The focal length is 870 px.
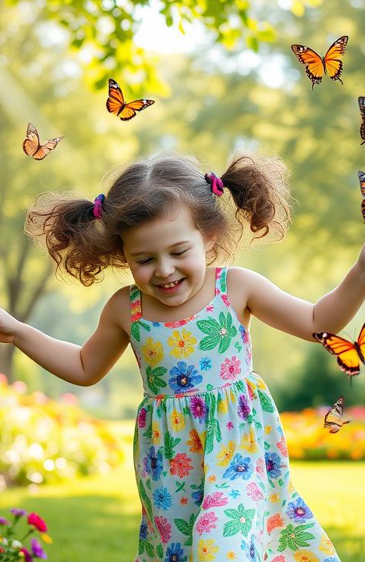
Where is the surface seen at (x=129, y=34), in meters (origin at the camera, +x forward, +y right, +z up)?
(7.16, -0.43, 1.96)

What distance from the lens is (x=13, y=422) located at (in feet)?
32.3

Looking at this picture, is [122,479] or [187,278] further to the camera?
[122,479]

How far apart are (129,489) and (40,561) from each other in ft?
16.3

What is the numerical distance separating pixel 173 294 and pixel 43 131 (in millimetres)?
14867

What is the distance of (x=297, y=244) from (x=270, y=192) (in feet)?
48.2

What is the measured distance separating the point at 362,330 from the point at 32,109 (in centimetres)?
1593

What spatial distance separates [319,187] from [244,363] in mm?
13521

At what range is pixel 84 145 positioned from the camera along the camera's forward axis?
1807 cm

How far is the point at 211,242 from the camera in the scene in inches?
131

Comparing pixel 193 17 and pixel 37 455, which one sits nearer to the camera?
pixel 193 17

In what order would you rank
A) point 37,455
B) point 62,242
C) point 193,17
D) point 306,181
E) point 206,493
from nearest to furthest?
1. point 206,493
2. point 62,242
3. point 193,17
4. point 37,455
5. point 306,181

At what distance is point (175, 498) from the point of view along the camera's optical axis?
297 cm

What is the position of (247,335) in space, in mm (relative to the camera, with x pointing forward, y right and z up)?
(3179, 236, -199)

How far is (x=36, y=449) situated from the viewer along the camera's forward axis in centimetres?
987

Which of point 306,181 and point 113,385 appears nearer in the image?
point 306,181

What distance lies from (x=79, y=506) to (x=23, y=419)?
2568mm

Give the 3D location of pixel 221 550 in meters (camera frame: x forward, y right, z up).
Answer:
(2.71, 0.12, -0.85)

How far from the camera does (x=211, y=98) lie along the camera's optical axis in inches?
738

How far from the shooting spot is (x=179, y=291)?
304cm

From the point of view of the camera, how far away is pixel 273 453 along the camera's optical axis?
10.4 feet

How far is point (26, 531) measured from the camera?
5.71 meters

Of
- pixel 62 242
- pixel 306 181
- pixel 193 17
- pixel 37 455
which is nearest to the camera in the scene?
pixel 62 242
